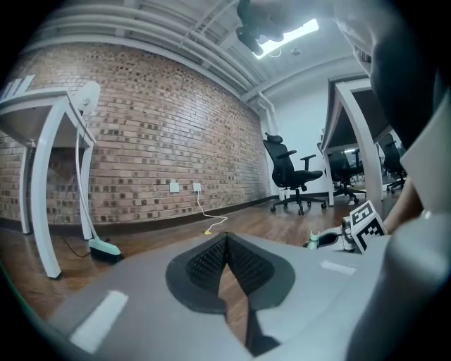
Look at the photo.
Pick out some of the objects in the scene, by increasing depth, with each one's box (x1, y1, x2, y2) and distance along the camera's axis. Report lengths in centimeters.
white wall outlet: [170, 183, 180, 192]; 98.3 cm
white wall outlet: [193, 183, 201, 192]; 115.4 cm
black office chair: [264, 133, 326, 215]; 117.4 cm

